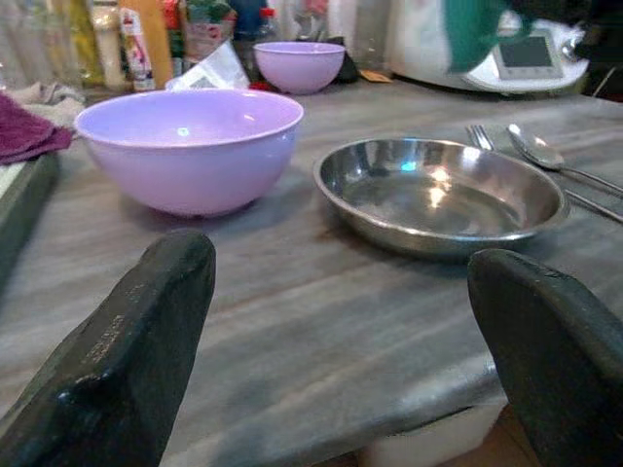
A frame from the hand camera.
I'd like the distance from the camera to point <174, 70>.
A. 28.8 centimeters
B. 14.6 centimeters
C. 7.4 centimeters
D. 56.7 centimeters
D. 56.7 centimeters
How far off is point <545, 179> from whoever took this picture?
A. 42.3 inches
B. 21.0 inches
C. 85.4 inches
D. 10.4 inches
D. 10.4 inches
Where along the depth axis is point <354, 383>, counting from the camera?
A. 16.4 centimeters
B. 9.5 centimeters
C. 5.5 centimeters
A. 16.4 centimeters
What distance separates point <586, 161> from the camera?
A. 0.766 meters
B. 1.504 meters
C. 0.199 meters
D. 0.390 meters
D. 0.390 meters
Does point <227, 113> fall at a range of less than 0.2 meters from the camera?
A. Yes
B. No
B. No
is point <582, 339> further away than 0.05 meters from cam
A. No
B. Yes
B. Yes
